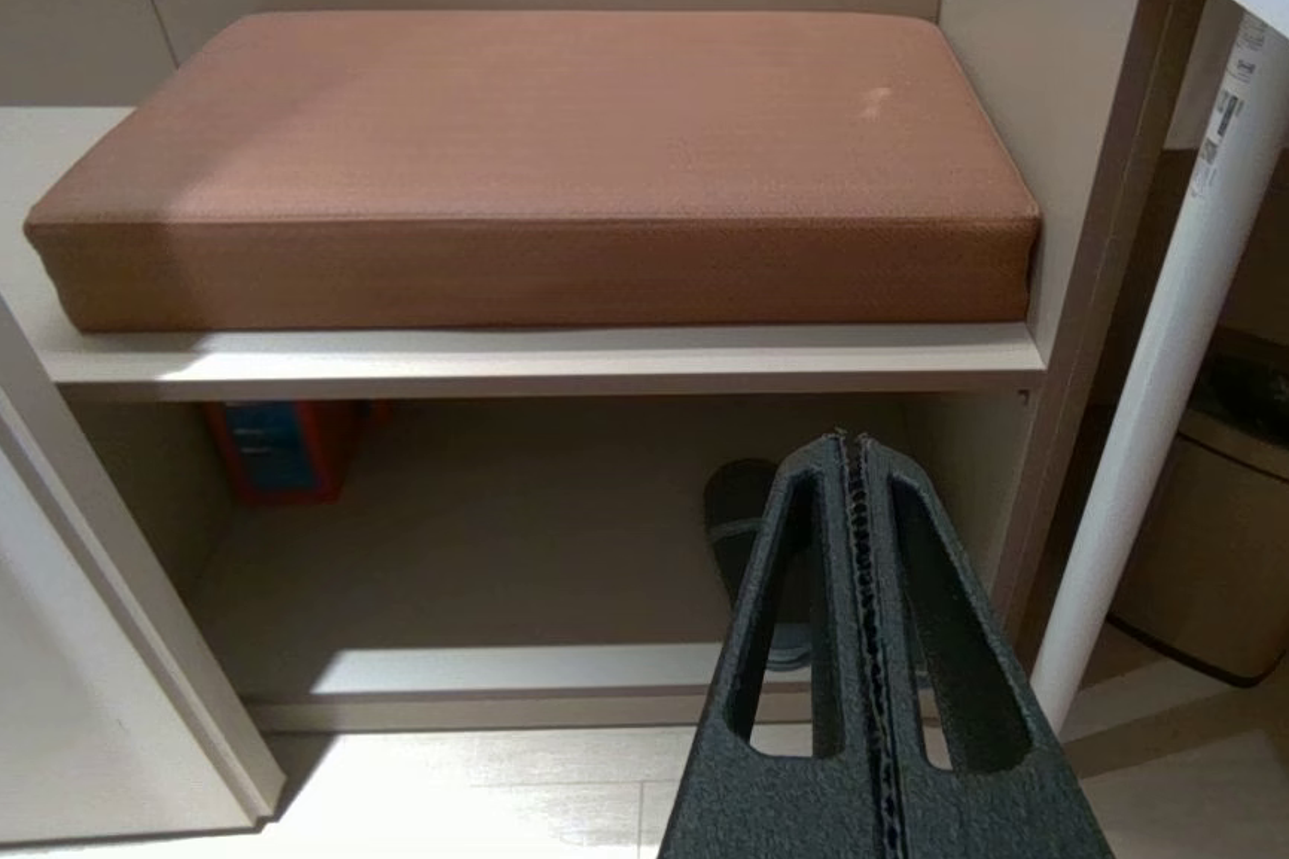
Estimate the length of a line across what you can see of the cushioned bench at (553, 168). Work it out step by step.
Physical size ≈ 66.8 cm
Endpoints: (64, 174), (1013, 164)
Apparent size = √((1013 − 64)² + (174 − 164)²) = 949 px
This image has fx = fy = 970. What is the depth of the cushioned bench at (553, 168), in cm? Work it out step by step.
Distance from the camera = focal length × physical size ÷ apparent size = 970 × 66.8 ÷ 949 = 68.3 cm
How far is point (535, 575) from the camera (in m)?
1.004
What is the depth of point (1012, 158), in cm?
72.7
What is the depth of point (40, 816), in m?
0.822
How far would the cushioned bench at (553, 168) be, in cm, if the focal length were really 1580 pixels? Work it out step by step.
Distance from the camera = focal length × physical size ÷ apparent size = 1580 × 66.8 ÷ 949 = 111.2 cm
